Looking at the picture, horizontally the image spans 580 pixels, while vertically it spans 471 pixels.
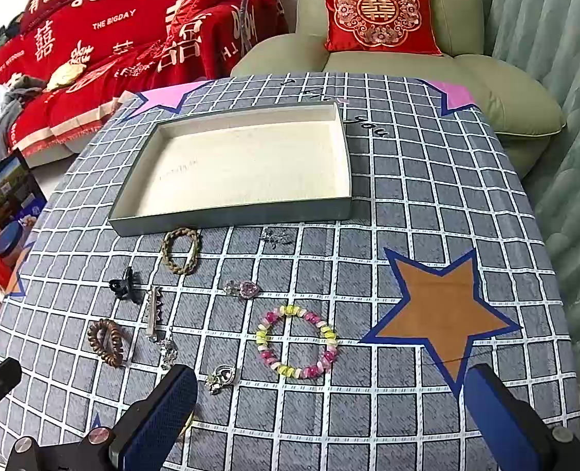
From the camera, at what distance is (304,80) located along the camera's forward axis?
577 millimetres

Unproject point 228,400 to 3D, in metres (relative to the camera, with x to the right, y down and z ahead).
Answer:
(-0.056, 0.138, 0.241)

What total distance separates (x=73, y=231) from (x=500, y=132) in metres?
0.973

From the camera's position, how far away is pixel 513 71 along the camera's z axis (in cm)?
76.6

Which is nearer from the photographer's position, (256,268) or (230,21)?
(256,268)

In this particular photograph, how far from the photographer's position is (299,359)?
0.257 meters

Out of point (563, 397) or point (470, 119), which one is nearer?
point (563, 397)

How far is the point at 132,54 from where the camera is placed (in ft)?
3.862

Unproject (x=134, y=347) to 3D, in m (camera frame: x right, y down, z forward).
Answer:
(-0.161, 0.106, 0.279)

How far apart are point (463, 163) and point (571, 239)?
60.9cm

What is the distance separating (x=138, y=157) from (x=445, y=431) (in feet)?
1.634

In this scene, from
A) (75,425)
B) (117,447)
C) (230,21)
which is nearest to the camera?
(117,447)

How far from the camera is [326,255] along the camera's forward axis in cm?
31.9

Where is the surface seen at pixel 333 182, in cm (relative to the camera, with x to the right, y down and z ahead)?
(5.1, -6.6, 38.2)

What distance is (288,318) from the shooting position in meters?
0.283

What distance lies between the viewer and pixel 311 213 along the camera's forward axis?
1.110ft

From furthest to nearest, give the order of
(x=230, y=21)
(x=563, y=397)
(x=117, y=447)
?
1. (x=230, y=21)
2. (x=563, y=397)
3. (x=117, y=447)

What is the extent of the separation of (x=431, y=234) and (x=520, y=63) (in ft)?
3.700

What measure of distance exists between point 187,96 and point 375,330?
58.2 centimetres

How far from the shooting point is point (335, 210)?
33.3 cm

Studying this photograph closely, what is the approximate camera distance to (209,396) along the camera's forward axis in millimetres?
244

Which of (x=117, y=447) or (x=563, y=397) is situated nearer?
(x=117, y=447)

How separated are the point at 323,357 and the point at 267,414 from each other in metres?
0.069
